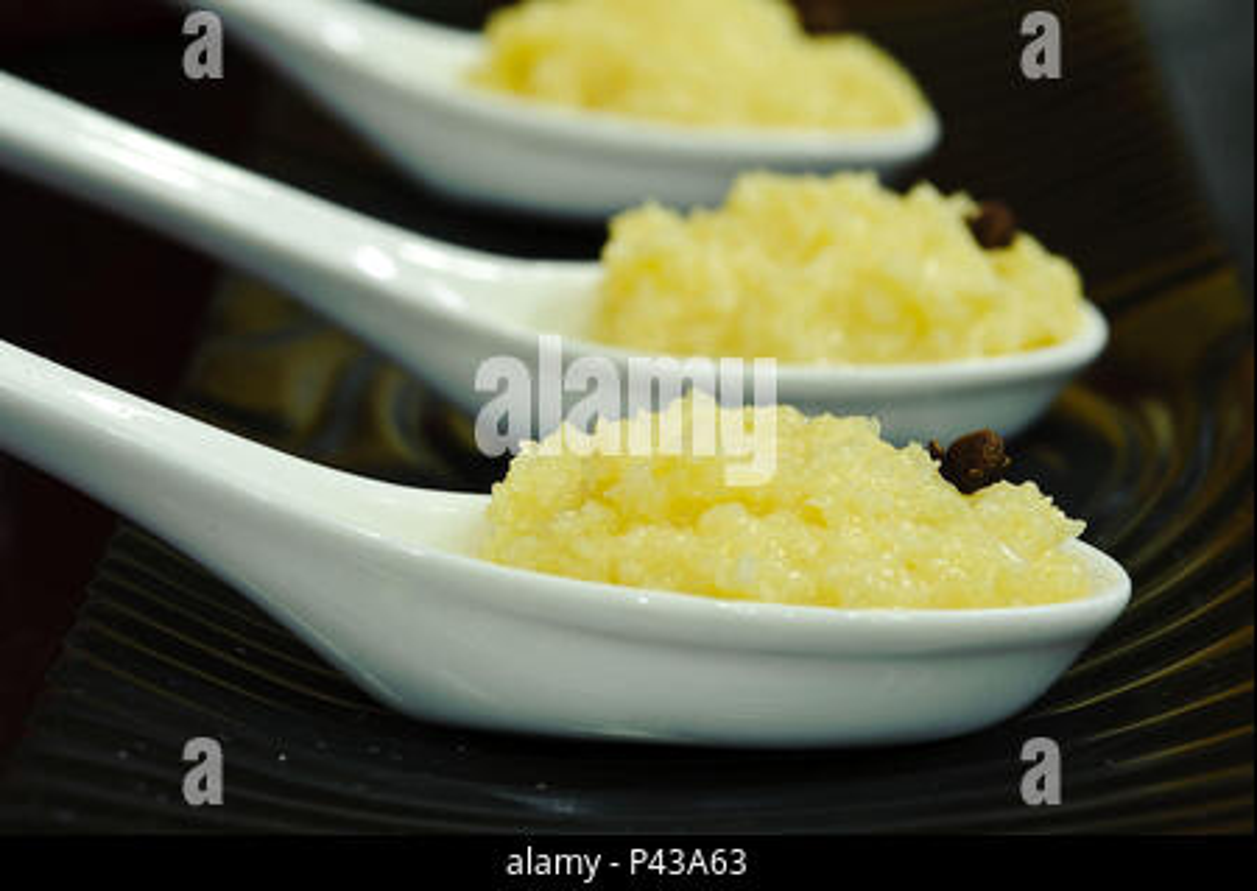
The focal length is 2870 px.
<question>How far is the grainy yellow food at pixel column 786, row 520 from where the picture was taken? I need it in inches.</question>
<answer>11.6 in</answer>
